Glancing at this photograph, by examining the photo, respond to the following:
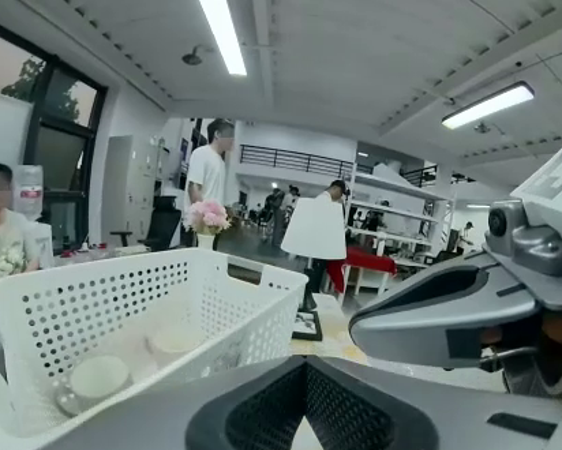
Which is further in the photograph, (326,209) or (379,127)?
(379,127)

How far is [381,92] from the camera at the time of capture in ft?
7.81

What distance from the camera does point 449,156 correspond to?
130.22 inches

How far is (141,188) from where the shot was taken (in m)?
2.53

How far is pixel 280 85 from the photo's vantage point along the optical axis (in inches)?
108.05

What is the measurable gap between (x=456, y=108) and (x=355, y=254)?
2.38m

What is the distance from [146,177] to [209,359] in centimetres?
315.5

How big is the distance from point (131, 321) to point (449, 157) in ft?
16.12

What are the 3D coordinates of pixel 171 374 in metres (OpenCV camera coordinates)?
(-0.066, 0.084, 0.094)

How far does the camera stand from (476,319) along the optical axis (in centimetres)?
6.4

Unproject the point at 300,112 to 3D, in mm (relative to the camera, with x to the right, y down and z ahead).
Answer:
(304, -1912, 3338)

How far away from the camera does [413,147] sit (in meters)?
3.35

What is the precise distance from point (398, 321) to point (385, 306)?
1.00 inches

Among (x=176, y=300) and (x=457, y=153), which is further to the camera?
(x=457, y=153)

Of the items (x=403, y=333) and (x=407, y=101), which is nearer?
(x=403, y=333)

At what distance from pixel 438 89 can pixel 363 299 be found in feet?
9.84

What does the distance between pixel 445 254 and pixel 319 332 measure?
2979mm

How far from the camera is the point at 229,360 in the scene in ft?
0.50

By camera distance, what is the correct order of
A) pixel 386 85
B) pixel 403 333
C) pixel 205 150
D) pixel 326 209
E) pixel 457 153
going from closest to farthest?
pixel 403 333 → pixel 326 209 → pixel 205 150 → pixel 386 85 → pixel 457 153

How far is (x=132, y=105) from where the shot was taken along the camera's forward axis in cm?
256.6

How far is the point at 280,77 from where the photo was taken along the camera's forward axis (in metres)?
2.55

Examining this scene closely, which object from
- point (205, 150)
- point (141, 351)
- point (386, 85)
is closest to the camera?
point (141, 351)

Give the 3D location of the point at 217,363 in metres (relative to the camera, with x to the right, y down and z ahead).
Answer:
(-0.052, 0.105, 0.136)
